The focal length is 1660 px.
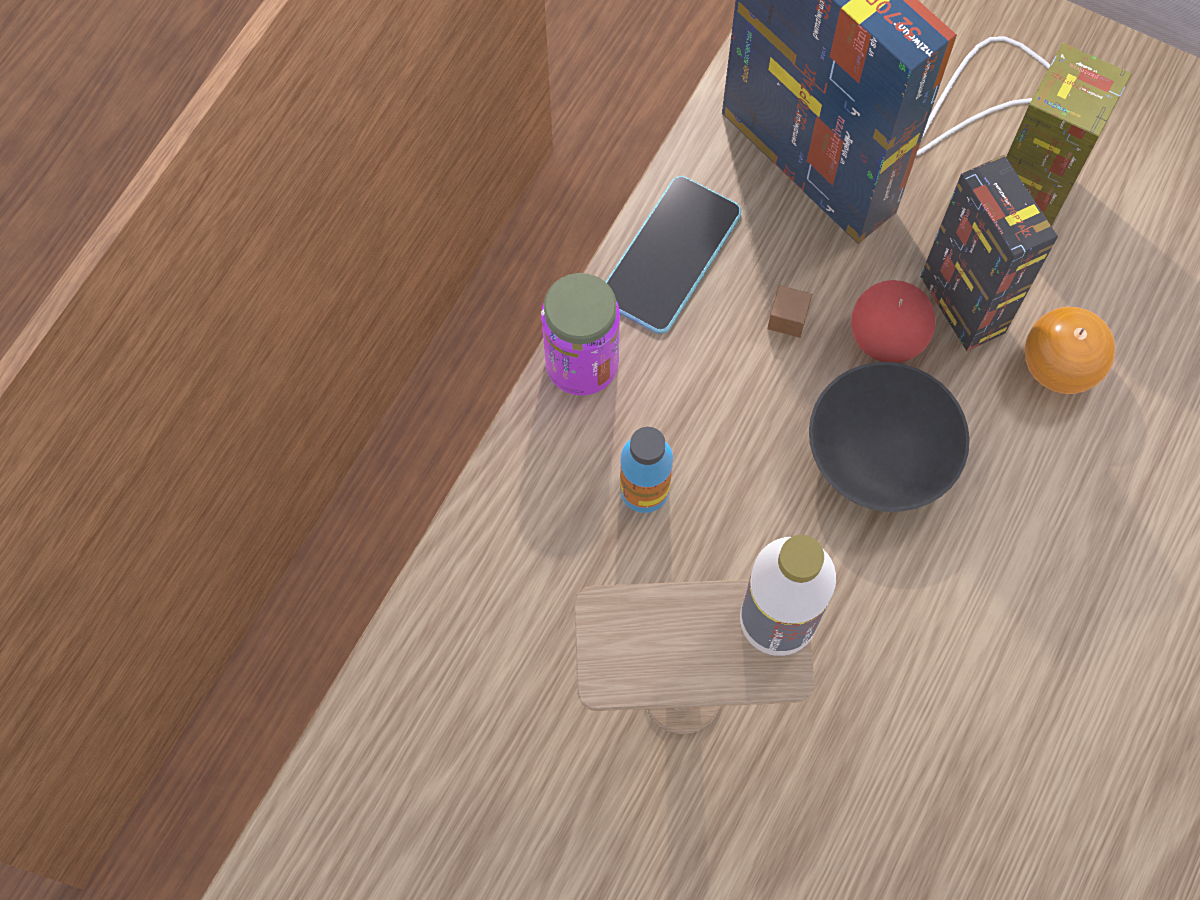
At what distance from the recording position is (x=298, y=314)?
1.943 meters

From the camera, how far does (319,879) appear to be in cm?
139.3

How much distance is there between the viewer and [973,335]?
1.528 meters

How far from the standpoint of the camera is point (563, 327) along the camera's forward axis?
142.8cm

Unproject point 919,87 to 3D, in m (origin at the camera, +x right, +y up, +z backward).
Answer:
(0.263, 0.299, -1.367)

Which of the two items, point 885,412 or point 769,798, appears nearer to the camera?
point 769,798

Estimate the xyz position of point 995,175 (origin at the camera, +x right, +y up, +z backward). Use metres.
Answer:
(0.334, 0.232, -1.403)

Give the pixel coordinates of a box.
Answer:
(987,252)

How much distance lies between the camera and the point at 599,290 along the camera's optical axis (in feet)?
4.726

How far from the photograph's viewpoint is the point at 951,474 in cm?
148.2

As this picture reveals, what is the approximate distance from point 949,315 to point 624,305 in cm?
30.6

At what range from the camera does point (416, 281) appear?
2.276 m

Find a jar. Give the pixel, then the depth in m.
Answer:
[581,333], 1.426 m

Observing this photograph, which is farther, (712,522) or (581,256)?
(581,256)

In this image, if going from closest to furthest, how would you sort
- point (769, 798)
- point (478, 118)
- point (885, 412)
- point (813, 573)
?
1. point (813, 573)
2. point (769, 798)
3. point (885, 412)
4. point (478, 118)

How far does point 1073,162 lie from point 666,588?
21.81 inches

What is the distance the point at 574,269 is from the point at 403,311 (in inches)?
13.01

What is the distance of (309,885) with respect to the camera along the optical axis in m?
1.391

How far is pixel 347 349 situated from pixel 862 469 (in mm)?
865
